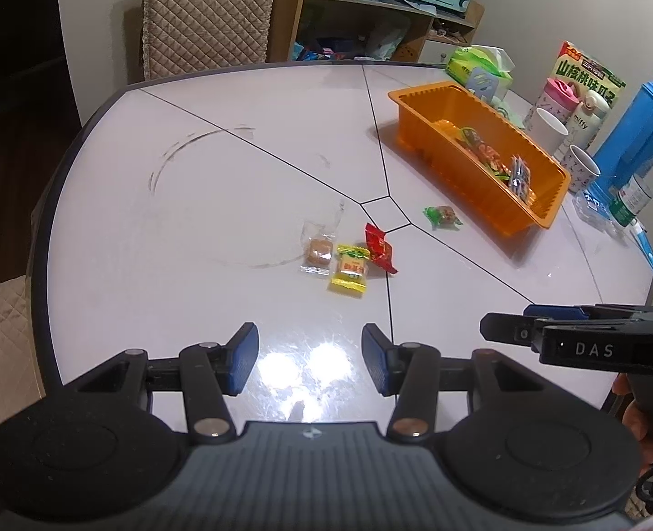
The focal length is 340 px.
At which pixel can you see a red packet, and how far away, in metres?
[380, 248], 0.321 metres

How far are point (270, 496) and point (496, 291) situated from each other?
0.373m

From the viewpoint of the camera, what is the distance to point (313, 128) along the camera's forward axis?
0.441 metres

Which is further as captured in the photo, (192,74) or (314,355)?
(192,74)

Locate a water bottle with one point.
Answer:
(641, 186)

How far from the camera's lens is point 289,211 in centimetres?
35.0

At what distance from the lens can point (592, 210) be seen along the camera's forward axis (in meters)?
0.484

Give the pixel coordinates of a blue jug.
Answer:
(639, 137)

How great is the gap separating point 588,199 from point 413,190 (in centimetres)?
39.5

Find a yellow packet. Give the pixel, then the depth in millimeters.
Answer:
(350, 270), 310 millimeters

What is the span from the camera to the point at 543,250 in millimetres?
421

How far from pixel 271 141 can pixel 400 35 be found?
114.6cm

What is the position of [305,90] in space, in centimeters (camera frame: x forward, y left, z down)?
(49.8, 3.2, -28.3)

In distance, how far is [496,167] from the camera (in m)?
0.439

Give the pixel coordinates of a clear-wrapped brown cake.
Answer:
(317, 253)

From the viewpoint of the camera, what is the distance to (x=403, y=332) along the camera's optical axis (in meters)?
0.304

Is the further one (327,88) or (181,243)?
(327,88)

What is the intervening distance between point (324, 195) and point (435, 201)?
147 millimetres

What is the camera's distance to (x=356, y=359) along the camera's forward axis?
0.280 metres

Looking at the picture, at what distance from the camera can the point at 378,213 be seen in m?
0.377

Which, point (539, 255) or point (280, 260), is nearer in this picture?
point (280, 260)

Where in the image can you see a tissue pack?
(479, 62)

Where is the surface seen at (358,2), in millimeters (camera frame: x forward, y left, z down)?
(856, -115, -847)
